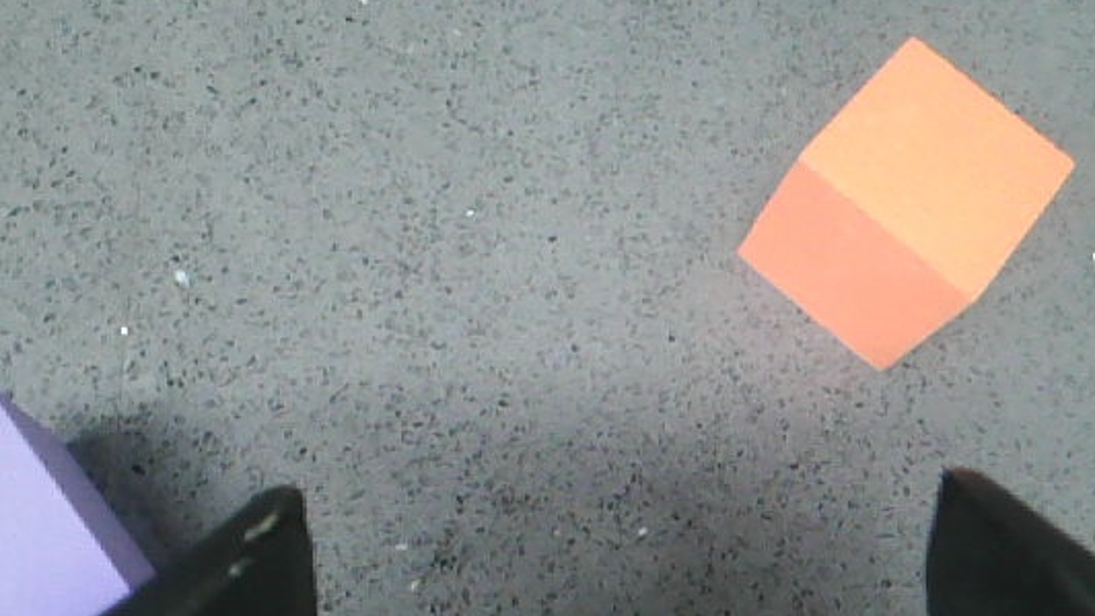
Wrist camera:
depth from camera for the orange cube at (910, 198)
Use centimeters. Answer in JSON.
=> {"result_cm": 27.4}
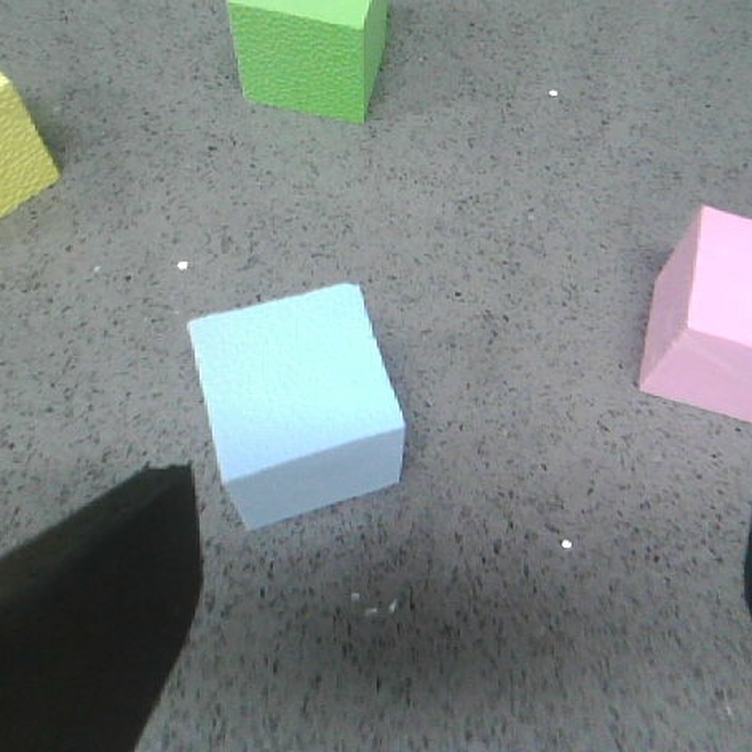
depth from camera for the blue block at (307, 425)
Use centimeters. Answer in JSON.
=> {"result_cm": 25.3}
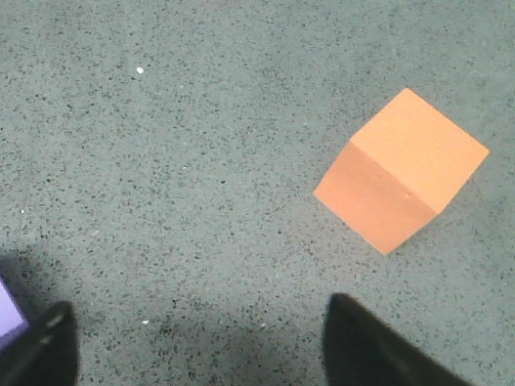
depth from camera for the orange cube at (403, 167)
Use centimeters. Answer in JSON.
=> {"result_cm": 26.1}
